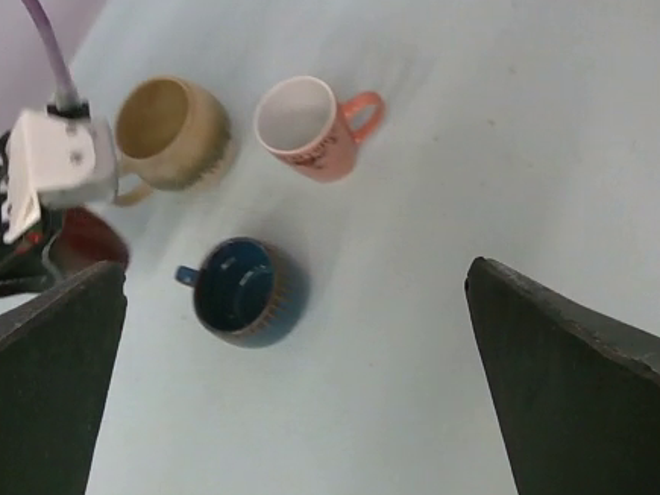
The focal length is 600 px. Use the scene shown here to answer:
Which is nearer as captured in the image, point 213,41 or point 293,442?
point 293,442

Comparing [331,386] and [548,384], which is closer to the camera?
[548,384]

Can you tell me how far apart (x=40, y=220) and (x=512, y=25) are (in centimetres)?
40.8

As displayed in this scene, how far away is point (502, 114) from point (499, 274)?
38.6cm

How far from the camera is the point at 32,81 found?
74.7cm

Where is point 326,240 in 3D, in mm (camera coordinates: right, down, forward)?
(-3, -6, 512)

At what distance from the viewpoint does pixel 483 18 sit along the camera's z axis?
0.518 metres

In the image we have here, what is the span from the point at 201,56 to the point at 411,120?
0.261m

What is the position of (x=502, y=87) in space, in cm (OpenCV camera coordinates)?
(14.4, -13.4, 49.3)

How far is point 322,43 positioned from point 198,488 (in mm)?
419

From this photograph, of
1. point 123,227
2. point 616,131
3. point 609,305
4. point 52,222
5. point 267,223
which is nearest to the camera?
point 52,222

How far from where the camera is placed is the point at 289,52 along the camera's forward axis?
586 mm

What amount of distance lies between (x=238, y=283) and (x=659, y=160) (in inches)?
13.41

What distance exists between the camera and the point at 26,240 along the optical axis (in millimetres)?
328

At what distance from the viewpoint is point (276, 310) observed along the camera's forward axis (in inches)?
17.78

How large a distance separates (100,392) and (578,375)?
97 millimetres

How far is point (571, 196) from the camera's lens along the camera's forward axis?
0.448 meters

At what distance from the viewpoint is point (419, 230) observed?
48.4cm

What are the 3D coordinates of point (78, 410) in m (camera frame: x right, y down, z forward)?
(-0.050, 0.033, 0.118)

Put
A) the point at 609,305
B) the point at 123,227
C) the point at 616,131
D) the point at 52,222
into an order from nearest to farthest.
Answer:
the point at 52,222, the point at 609,305, the point at 616,131, the point at 123,227

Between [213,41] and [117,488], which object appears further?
[213,41]

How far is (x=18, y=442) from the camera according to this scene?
9.4 cm

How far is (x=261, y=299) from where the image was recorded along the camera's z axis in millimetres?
514
